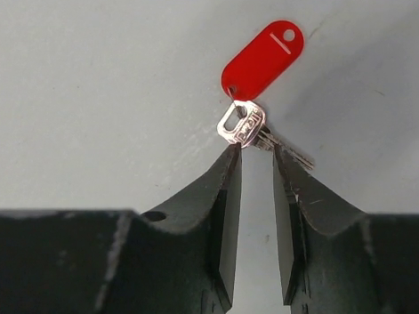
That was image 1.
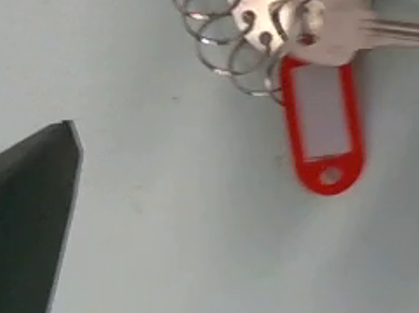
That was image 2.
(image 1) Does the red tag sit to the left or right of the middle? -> right
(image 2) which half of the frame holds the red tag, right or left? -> right
